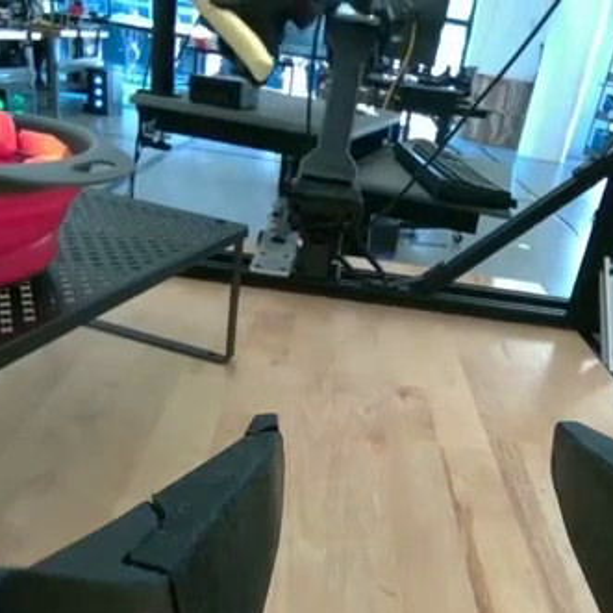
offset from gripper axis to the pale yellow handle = left 90 millimetres / up 105 millimetres
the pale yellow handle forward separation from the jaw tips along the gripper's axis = 377 millimetres
